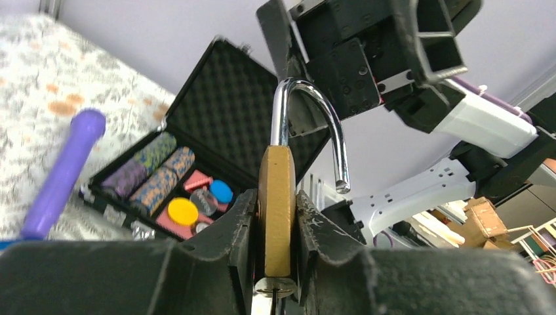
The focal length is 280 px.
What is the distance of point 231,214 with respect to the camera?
10.6 cm

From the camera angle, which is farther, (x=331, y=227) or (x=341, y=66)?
(x=341, y=66)

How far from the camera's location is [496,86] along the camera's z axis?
2.178 ft

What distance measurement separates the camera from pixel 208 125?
22.57 inches

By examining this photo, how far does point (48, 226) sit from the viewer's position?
0.334m

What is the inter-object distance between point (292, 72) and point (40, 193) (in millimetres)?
367

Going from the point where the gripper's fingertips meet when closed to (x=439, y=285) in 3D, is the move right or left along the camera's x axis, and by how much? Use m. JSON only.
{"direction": "right", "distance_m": 0.020}

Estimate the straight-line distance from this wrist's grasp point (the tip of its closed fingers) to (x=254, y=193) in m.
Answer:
0.017

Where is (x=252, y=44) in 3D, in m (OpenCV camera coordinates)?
(-0.065, -0.277, 0.675)

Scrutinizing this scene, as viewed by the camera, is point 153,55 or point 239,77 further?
point 153,55

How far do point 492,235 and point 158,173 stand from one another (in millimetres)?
3159

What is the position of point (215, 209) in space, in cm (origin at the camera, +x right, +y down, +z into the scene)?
(-11.4, 8.6, 50.2)

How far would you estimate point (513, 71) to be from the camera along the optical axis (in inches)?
25.36

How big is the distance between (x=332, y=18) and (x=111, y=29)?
27.63 inches

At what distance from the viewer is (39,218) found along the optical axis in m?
0.330

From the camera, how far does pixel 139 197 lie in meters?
0.403

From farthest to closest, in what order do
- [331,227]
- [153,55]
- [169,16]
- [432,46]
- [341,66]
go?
[153,55] → [169,16] → [341,66] → [432,46] → [331,227]

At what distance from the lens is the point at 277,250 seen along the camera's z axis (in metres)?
0.095

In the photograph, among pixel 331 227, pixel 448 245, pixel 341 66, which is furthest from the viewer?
pixel 448 245

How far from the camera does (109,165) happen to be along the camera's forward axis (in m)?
0.416

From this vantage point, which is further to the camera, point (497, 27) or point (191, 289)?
point (497, 27)

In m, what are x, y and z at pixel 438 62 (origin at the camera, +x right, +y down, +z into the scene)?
(0.098, -0.060, 0.172)

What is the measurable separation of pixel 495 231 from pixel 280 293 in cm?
327.5

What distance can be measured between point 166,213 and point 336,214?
0.927ft

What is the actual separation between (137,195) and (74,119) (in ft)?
0.574

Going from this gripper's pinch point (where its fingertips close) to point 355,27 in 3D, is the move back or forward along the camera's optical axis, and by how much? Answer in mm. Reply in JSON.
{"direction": "forward", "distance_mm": 41}

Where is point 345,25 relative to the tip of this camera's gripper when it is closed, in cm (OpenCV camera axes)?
(4.8, -11.2, 4.4)
